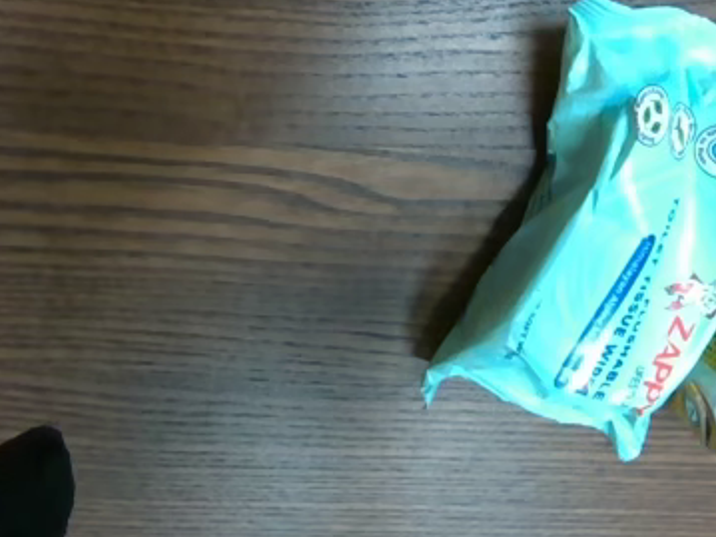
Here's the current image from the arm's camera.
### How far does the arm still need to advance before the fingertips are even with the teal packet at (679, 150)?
~3.2 inches

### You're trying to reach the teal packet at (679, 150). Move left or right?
right

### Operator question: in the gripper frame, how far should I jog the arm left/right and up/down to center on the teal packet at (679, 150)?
right by 2.7 inches, up by 0.8 inches

